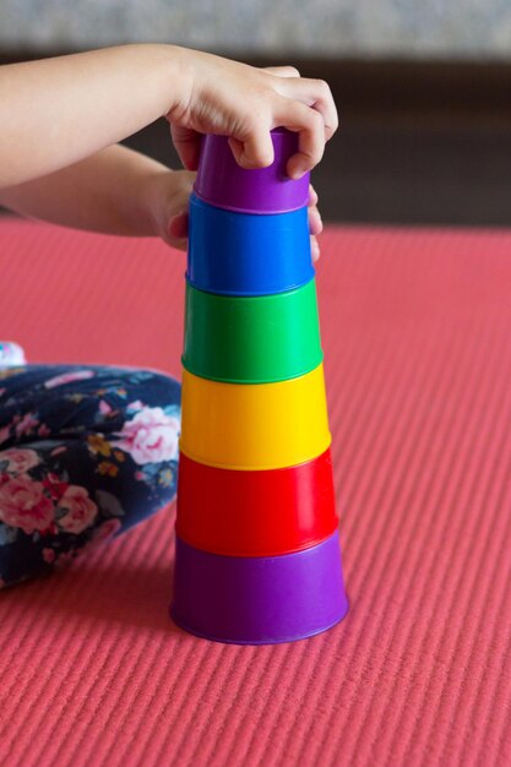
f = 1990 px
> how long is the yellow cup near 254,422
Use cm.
7.3 cm
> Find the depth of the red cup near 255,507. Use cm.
101.0 cm
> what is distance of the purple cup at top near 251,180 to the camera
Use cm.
95.8 cm
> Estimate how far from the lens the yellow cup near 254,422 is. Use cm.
99.5 cm
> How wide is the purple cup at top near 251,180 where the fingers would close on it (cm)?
5.4 cm
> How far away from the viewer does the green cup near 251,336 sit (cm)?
98.1 cm
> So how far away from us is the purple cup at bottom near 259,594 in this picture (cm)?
101.8 cm
